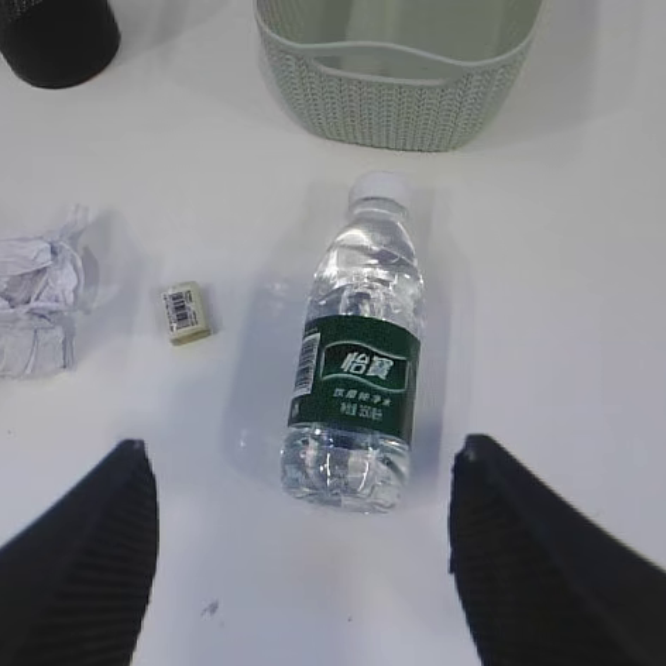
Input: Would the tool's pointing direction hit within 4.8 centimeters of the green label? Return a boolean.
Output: False
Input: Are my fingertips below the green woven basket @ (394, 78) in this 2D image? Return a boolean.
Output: True
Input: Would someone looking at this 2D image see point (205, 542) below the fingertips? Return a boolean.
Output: True
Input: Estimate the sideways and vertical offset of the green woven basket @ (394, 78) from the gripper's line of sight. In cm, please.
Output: right 5.5 and up 3.5
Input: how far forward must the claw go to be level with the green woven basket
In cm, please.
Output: 27.3
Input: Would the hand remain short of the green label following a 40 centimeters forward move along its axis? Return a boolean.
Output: False
